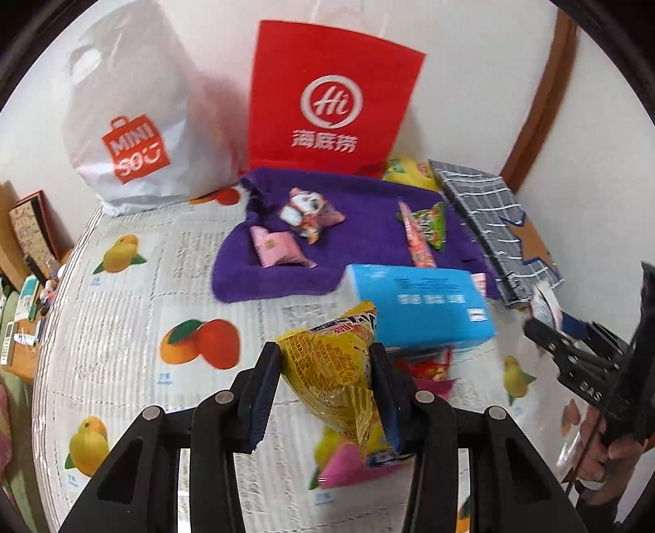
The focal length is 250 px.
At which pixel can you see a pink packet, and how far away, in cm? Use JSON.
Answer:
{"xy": [276, 245], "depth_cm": 24.7}

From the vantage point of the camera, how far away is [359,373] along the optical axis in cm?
9.1

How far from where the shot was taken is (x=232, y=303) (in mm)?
242

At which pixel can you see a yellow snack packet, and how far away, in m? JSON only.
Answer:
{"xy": [332, 369], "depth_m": 0.093}

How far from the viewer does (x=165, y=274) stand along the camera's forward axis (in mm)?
246

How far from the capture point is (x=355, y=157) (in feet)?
1.23

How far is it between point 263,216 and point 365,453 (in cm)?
28.5

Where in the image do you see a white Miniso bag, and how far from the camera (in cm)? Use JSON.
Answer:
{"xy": [135, 134], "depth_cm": 21.6}

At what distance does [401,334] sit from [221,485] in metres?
0.18

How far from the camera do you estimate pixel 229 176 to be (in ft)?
1.19

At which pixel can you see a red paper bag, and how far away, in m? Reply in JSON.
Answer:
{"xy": [328, 97], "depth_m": 0.295}

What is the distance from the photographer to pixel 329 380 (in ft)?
0.29

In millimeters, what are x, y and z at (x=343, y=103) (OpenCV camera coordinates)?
(23, -231, 304)

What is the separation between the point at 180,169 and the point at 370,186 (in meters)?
0.29

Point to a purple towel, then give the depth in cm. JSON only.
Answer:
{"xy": [361, 196], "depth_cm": 40.5}

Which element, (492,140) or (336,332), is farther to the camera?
(492,140)

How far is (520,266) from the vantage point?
36.6cm

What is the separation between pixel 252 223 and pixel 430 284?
0.19 meters

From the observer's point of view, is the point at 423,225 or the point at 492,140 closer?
the point at 423,225

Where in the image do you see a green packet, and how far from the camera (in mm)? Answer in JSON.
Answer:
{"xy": [430, 218], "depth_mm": 341}

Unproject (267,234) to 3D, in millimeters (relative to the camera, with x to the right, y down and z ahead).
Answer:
(-61, -33, 254)

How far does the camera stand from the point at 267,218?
32.9cm

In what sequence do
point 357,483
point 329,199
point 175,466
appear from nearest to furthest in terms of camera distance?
point 175,466 < point 357,483 < point 329,199
